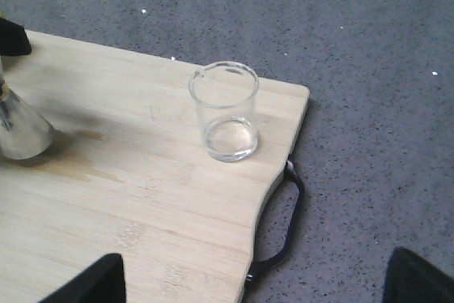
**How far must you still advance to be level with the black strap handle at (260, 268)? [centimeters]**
12.1 centimeters in the pointing direction.

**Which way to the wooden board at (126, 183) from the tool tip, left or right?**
From what I can see, left.

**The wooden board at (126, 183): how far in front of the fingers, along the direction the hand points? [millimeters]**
Still 177 millimeters.

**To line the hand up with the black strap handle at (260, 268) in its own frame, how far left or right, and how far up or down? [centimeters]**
The gripper should go 0.1 centimeters right and 7.9 centimeters down.

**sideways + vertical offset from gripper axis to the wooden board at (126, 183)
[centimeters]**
To center the wooden board at (126, 183) on the tool axis, the gripper moves 9.8 centimeters left and 4.2 centimeters down.

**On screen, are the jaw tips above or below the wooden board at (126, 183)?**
In the picture, the jaw tips are below the wooden board at (126, 183).

